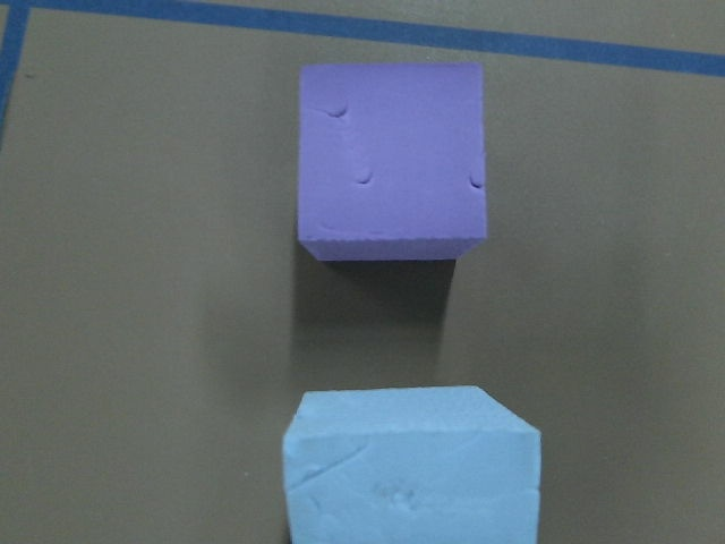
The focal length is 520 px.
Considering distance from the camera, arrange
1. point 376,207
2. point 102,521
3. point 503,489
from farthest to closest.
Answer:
point 102,521
point 376,207
point 503,489

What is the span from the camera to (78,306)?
0.765ft

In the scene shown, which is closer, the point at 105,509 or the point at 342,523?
the point at 342,523

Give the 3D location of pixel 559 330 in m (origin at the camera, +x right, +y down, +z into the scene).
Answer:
(0.086, 0.026, 0.230)

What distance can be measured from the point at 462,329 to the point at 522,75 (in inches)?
4.71

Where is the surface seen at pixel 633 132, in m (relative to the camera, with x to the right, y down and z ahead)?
(0.123, -0.063, 0.237)

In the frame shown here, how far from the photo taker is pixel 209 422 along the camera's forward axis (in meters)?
0.228

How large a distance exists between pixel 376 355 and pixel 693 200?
0.519 ft

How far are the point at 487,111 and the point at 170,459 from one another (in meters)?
0.209

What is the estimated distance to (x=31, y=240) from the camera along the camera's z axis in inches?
9.30

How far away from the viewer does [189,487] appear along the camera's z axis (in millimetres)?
226

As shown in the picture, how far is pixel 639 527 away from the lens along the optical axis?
0.222m

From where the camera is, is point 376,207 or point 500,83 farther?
point 500,83

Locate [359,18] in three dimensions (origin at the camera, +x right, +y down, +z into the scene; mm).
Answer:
(-1, -117, 244)

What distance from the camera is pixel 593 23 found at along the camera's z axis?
0.242 metres

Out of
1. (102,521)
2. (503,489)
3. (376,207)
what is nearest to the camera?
(503,489)

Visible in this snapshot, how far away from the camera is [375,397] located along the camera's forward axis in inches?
6.85

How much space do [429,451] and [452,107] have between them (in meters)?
0.111

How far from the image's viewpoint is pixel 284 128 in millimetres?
239

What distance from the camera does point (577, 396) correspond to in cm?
22.7

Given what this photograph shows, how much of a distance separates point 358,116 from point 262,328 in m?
0.104

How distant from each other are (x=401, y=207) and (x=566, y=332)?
0.107m

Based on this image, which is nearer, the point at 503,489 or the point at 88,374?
the point at 503,489
